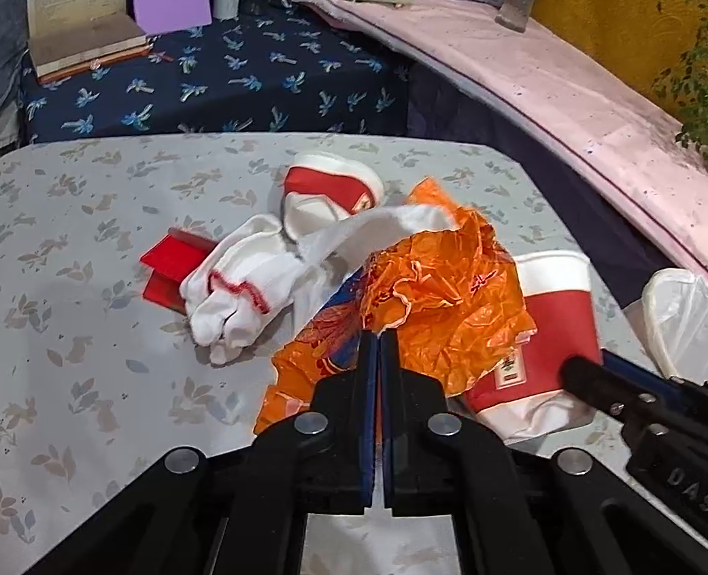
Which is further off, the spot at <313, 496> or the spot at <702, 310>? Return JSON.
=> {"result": "spot at <702, 310>"}
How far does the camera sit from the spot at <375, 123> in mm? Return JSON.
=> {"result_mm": 824}
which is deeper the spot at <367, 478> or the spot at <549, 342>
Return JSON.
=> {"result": "spot at <549, 342>"}
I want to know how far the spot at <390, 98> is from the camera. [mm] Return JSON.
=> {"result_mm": 794}
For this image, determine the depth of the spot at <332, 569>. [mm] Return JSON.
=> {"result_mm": 201}
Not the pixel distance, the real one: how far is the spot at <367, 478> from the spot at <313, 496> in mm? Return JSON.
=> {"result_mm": 11}
